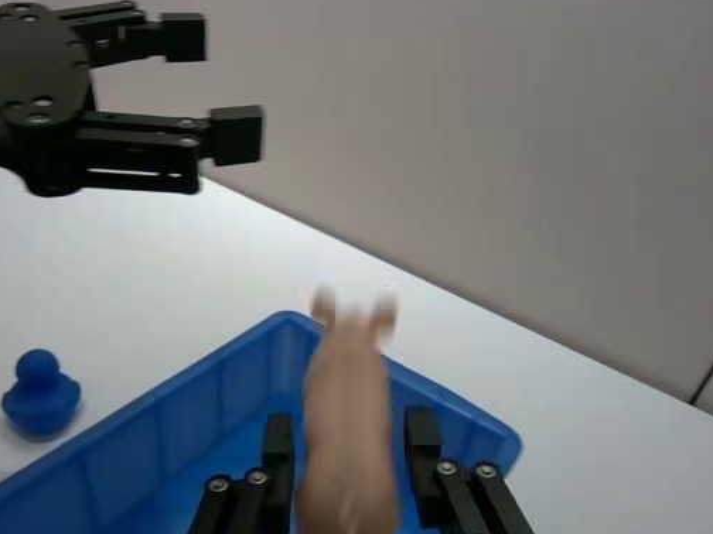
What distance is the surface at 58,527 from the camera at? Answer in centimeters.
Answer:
I'd estimate 26.4 centimeters.
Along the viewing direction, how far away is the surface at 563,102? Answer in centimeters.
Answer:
Maybe 45.3 centimeters.
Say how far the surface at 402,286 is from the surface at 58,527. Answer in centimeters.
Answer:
Roughly 36.8 centimeters.
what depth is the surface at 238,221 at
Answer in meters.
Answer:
About 0.626 meters.
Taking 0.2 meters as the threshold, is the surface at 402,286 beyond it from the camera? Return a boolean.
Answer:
true
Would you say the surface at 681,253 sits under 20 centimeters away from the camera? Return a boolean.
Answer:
false
